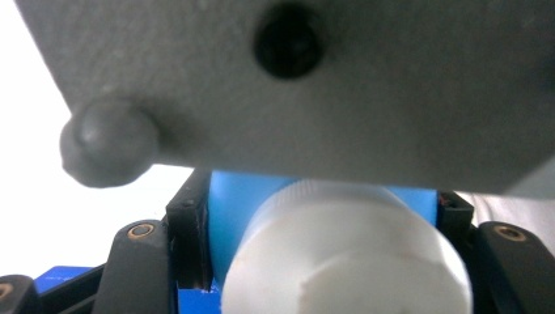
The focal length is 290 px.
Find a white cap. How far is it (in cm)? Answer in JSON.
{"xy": [342, 253], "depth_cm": 4.7}
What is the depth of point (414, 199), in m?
0.067
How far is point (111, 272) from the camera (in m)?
0.057
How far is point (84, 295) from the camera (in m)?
0.064
